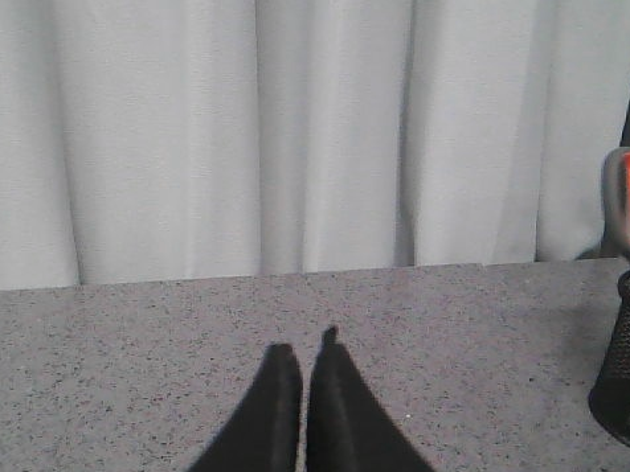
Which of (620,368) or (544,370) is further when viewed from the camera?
(544,370)

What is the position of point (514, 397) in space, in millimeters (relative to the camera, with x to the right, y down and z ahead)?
(140, 114, 471)

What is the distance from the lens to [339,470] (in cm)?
7.6

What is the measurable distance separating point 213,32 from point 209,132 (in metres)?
0.078

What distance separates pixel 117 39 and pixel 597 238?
1.755 feet

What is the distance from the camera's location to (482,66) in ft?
1.820

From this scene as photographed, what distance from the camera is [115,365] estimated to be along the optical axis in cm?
46.9

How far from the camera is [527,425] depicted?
44.6 centimetres

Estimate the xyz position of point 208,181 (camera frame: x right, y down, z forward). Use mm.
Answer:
(-87, -44, 531)

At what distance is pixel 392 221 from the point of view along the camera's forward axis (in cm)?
62.9

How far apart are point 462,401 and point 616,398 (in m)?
0.098

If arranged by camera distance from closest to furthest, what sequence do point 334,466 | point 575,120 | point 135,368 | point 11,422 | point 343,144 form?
point 334,466 < point 11,422 < point 135,368 < point 343,144 < point 575,120

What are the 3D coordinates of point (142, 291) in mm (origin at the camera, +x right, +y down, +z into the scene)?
(-147, 47, 558)

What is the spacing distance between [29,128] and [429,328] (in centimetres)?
35.3

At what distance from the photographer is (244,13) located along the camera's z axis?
481mm

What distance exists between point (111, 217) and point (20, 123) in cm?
11.4

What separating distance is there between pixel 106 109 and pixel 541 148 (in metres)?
0.396

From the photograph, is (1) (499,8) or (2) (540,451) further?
(1) (499,8)

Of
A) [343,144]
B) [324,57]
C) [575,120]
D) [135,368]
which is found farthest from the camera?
[575,120]

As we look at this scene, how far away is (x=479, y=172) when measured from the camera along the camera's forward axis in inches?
23.76

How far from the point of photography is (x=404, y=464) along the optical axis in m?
0.077

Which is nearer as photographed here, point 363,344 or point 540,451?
point 540,451

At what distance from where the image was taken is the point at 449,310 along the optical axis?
1.873ft
